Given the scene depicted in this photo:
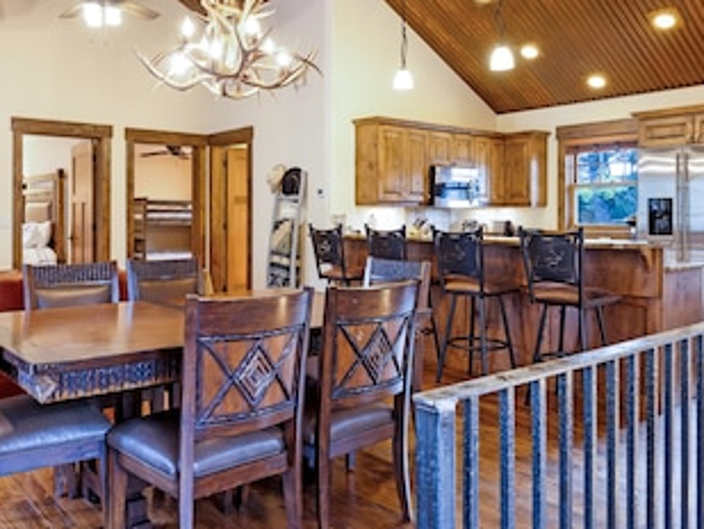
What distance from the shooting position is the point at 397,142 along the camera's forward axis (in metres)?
7.23

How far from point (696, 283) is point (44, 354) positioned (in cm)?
455

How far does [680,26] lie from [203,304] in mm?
6043

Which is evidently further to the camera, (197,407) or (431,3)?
(431,3)

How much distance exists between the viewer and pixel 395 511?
3087mm

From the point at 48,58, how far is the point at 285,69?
4349mm

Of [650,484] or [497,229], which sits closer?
[650,484]

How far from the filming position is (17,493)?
3.11 m

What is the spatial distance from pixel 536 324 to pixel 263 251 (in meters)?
3.54

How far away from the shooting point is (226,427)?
2311 millimetres

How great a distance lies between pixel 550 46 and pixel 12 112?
18.3 feet

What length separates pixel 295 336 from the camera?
243 centimetres

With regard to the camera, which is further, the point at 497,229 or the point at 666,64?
the point at 497,229

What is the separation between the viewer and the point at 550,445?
4.23 metres

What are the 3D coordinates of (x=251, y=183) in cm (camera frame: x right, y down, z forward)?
(-118, -94, 812)

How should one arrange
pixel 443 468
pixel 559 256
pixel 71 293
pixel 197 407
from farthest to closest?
pixel 559 256 → pixel 71 293 → pixel 197 407 → pixel 443 468

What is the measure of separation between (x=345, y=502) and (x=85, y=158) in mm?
6196

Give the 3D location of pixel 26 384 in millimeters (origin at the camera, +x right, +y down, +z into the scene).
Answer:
(-1059, 386, 2234)

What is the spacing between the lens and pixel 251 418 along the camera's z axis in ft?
7.77

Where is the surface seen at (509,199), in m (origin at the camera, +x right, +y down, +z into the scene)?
(1.83, -0.78, 8.64)

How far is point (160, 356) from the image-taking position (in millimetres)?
2379

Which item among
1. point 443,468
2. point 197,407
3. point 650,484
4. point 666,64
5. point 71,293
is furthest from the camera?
point 666,64

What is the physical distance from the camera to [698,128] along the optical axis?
22.6 ft
